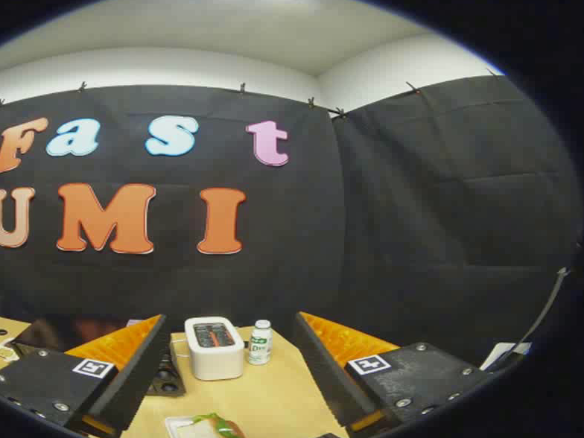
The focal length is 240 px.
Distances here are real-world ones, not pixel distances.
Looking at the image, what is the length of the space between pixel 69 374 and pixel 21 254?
99.2cm

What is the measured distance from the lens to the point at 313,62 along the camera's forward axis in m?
1.279

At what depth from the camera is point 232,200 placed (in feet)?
2.899

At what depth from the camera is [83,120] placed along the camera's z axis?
60.7 centimetres

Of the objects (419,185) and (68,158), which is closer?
(68,158)

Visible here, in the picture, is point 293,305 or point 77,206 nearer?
point 77,206

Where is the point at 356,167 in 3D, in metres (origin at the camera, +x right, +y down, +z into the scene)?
(0.318, -0.281, 1.124)

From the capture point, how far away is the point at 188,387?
0.420 m

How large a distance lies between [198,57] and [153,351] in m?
1.488

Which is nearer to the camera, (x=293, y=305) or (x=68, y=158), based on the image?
(x=68, y=158)

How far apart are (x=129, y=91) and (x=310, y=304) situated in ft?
4.316

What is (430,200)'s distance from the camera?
0.843 meters

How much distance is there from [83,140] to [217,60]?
0.898 metres

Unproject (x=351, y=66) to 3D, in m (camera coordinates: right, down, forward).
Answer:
(0.452, -1.084, 1.212)

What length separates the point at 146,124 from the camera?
0.738 metres

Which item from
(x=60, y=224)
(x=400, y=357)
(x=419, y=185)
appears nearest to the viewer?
(x=400, y=357)

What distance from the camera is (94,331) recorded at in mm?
581

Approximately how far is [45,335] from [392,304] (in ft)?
4.639

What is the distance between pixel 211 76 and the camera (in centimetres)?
102.3

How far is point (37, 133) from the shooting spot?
1.634 feet

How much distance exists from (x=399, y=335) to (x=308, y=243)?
23.97 inches

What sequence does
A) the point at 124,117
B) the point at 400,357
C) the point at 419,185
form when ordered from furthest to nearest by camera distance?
the point at 419,185
the point at 124,117
the point at 400,357

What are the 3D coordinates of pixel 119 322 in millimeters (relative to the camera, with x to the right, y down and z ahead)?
(-601, 436, 640)
